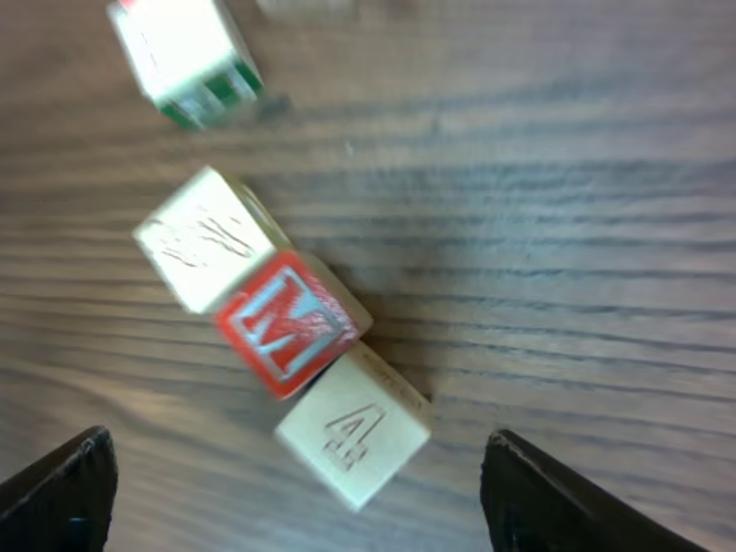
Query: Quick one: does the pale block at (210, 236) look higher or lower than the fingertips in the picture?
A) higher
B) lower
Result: A) higher
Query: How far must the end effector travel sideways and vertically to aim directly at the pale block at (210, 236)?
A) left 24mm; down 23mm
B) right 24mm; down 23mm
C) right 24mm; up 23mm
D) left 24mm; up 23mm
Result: D) left 24mm; up 23mm
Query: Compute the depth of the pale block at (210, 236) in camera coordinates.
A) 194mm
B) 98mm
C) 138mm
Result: C) 138mm
